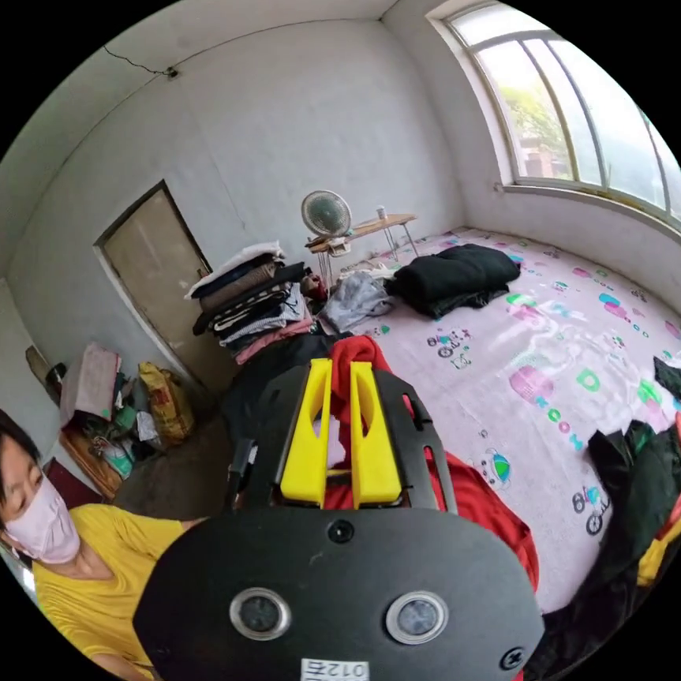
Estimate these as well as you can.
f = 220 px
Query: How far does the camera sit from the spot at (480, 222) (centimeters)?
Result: About 195.4 centimeters.
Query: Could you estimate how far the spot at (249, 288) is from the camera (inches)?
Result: About 36.0 inches.
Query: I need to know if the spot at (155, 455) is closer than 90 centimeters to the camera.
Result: No.
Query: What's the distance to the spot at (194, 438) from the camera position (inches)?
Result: About 81.2 inches.
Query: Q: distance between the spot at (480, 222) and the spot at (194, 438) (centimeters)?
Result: About 402.0 centimeters.
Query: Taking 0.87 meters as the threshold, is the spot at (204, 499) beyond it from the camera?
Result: Yes.
